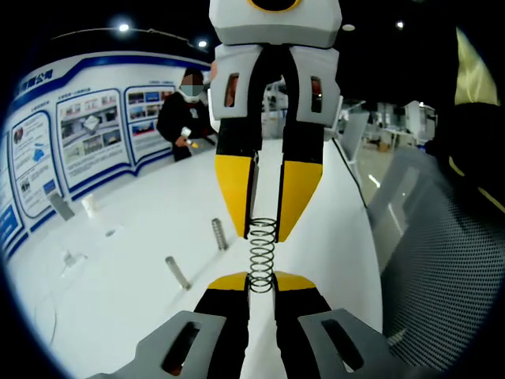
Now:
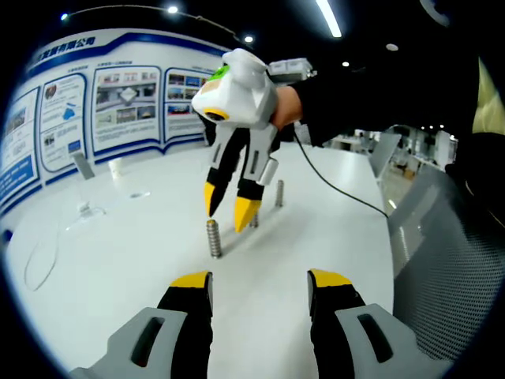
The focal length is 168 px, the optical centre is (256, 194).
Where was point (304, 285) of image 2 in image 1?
hidden
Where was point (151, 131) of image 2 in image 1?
[119, 156]
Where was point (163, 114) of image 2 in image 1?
[129, 136]
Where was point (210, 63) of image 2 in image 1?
[166, 74]
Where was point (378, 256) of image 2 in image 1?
[360, 253]
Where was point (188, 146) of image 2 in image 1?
[158, 164]
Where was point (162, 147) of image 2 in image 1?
[133, 169]
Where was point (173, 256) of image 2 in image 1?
[154, 293]
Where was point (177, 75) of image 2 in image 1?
[136, 93]
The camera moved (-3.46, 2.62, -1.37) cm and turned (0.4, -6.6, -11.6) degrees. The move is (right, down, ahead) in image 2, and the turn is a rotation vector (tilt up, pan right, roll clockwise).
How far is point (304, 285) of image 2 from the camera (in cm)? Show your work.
Same point in image 1: hidden, so can't triangulate
Depth ≈ 17.5 cm
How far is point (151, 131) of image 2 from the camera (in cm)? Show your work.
Same point in image 1: (119, 156)
Lens distortion: too large to triangulate
Depth ≈ 172.8 cm
